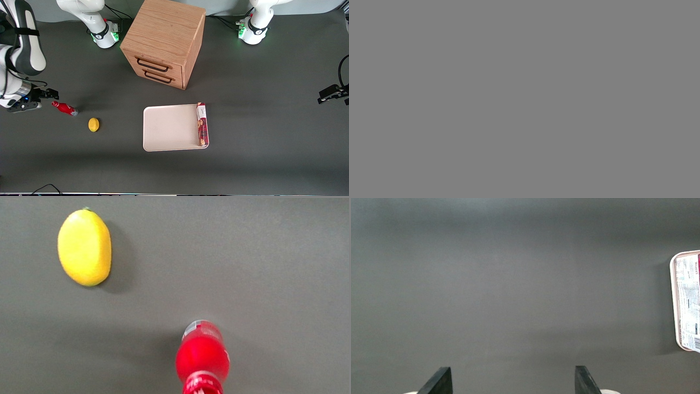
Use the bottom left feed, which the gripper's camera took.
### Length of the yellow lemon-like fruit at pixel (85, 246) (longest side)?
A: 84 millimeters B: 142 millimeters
A

